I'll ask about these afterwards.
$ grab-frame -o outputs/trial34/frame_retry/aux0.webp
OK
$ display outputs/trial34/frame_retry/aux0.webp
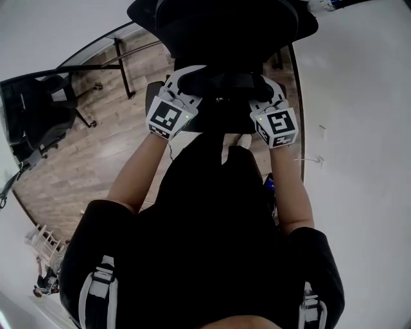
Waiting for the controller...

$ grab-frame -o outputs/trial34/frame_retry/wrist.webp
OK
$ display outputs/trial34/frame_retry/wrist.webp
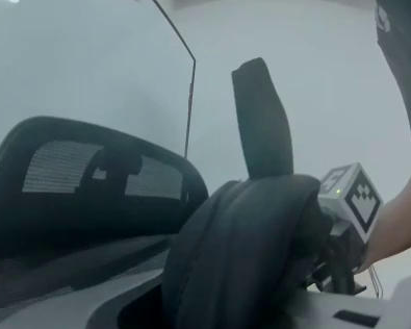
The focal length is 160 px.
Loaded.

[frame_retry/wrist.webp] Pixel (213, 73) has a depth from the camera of 39 inches.
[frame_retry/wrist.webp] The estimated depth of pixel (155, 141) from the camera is 20 inches.
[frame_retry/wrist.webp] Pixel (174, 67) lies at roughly 24 inches from the camera.
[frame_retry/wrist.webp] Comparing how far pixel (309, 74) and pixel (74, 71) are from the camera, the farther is pixel (309, 74).
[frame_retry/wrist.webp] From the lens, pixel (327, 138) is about 30 inches away.
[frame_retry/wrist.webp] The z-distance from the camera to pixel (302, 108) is 32 inches.
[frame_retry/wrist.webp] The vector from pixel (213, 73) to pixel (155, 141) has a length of 29 inches.
